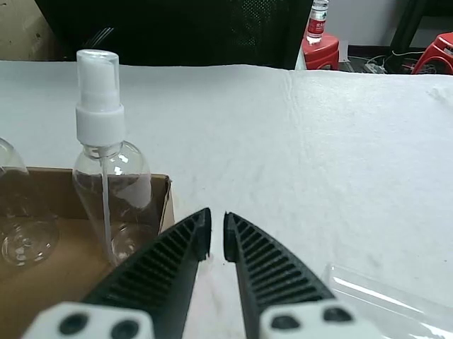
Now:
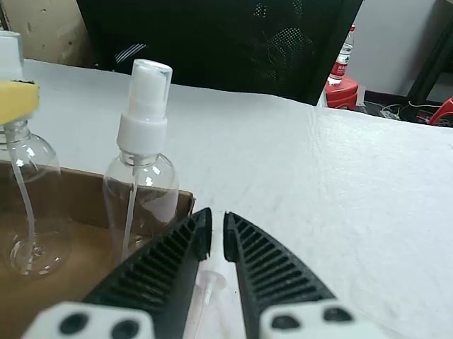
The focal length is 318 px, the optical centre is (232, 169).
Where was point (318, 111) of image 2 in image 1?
[293, 75]
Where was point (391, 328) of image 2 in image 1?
[375, 277]
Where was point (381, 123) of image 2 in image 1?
[358, 79]
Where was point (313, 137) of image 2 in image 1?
[290, 102]
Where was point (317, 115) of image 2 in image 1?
[292, 79]
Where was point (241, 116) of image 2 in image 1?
[216, 90]
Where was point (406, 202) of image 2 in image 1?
[385, 155]
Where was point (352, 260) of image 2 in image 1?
[335, 219]
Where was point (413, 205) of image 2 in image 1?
[392, 157]
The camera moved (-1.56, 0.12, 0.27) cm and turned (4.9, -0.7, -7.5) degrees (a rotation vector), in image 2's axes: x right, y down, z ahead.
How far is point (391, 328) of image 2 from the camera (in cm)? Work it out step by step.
Match in image 1: (375, 277)
Lens distortion: small
Without the rotation = (375, 277) rotated by (-4.9, 0.7, 7.5) degrees = (367, 328)
Disparity in x = 367 - 391 = -24 px
Pixels from centre = 367 - 232 = 135 px
Depth = (focal length * move right - pixels from centre * move ahead) / disparity = (318 * (-1.56) - 135 * 0.27) / (-24) = (-496.08 - 36.45) / (-24) = -532.53 / (-24) = 22.2 cm
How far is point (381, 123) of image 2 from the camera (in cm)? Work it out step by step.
Match in image 1: (358, 79)
Lens distortion: small
Without the rotation = (358, 79) rotated by (-4.9, 0.7, 7.5) degrees = (369, 124)
Disparity in x = 369 - 381 = -12 px
Pixels from centre = 369 - 232 = 137 px
Depth = (focal length * move right - pixels from centre * move ahead) / disparity = (318 * (-1.56) - 137 * 0.27) / (-12) = (-496.08 - 36.99) / (-12) = -533.07 / (-12) = 44.4 cm
